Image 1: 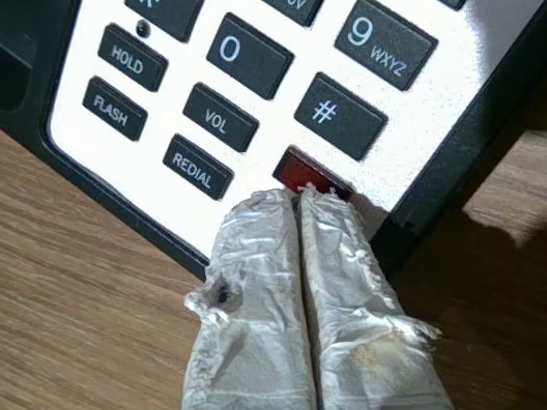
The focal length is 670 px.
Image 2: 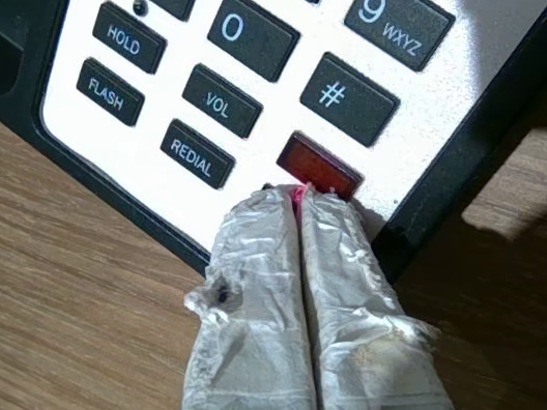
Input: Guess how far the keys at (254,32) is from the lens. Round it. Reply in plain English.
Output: The photo places the keys at (254,32) at a depth of 0.11 metres.
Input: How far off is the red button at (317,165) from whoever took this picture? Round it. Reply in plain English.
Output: The red button at (317,165) has a depth from the camera of 0.12 metres.
